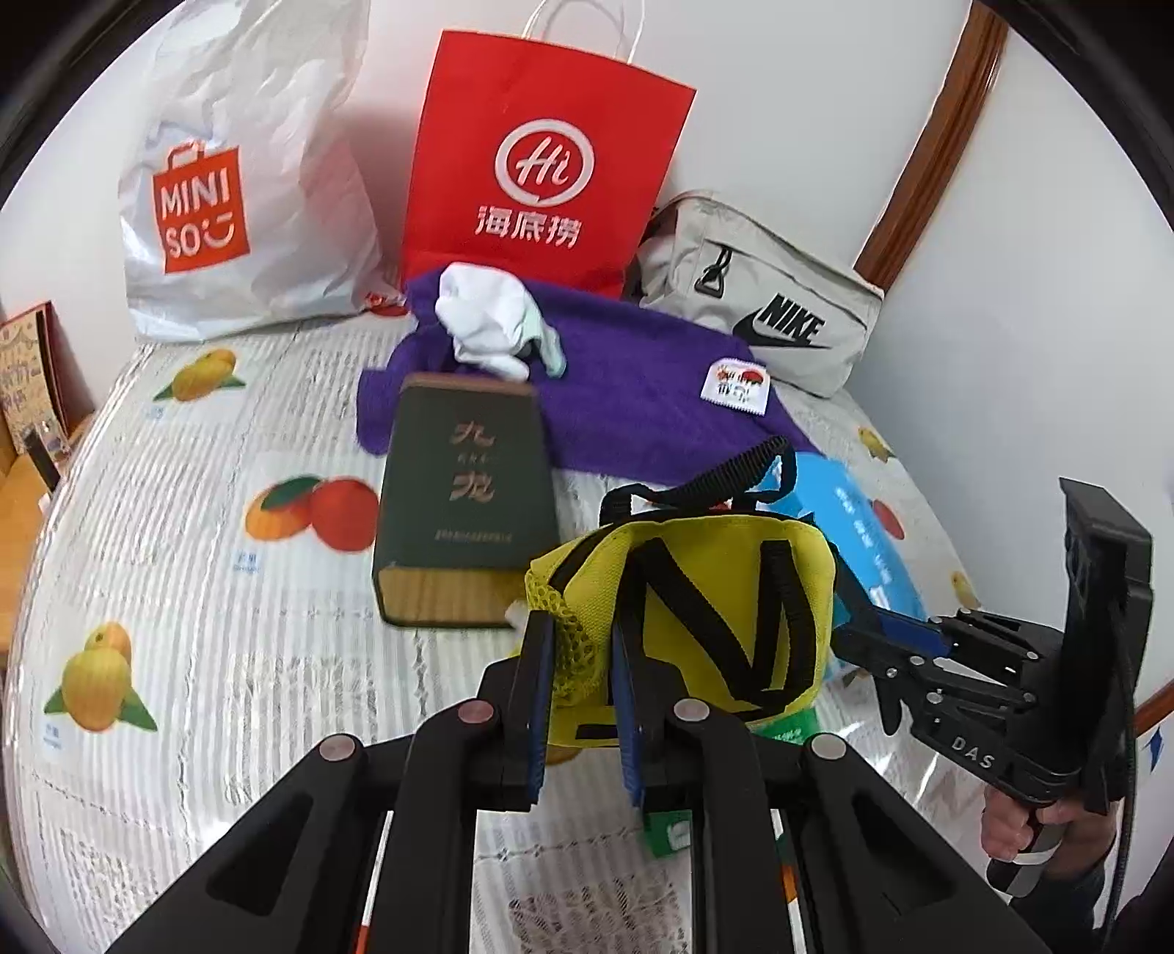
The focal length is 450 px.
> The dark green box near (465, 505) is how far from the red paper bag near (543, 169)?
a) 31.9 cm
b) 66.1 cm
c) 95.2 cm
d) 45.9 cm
a)
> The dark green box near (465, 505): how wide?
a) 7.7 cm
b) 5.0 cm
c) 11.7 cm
a)
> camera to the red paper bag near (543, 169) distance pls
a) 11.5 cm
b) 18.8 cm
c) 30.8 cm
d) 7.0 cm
c)
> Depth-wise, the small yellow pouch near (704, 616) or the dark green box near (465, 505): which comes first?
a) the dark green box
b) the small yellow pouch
b)
